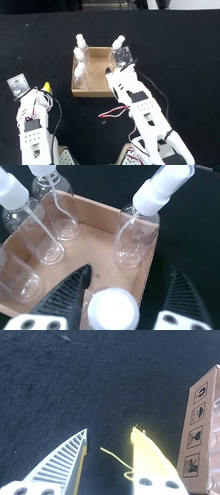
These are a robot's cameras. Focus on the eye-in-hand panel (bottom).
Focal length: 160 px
How far away from the viewer does the box located at (202, 433) sit? 6 in
How far apart are the point at (165, 379) and the point at (20, 462) in real space, point to point? 9 in
In this picture, how far from the camera is the point at (165, 379)? 9 in
Along the viewing direction, how far away is the point at (199, 443)? 6 in
Estimate the depth separation of the point at (105, 351) relative to the point at (20, 462). 3 in
Say the depth of the point at (149, 374). 9 in
From this vantage point, how far off is the point at (179, 352)? 11 in
